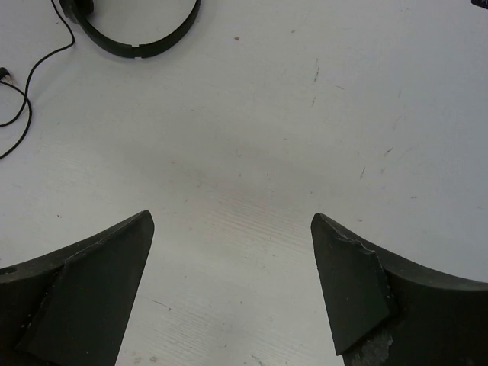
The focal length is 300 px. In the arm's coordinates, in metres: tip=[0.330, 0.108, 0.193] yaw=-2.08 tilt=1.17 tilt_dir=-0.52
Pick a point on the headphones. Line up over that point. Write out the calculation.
Headphones: at (77, 11)
Spot straight below the gripper: (233, 249)
Offset right in the image ≈ -0.191 m
Offset up in the image ≈ 0.272 m
Image right, in the arm's axes = (cos(yaw), sin(yaw)) = (cos(-2.08), sin(-2.08)) = (-0.487, -0.873)
Image up, in the arm's axes = (-sin(yaw), cos(yaw)) = (0.873, -0.487)
Move = offset right × image right + offset up × image up = -0.191 × (-0.487, -0.873) + 0.272 × (0.873, -0.487) = (0.330, 0.034) m
Goal = tip + move = (0.330, 0.108) + (0.330, 0.034) = (0.660, 0.142) m
Length of the move = √(0.330² + 0.034²) = 0.332 m
Lined up already (within 0.02 m)? 0.332 ≥ 0.02, so no
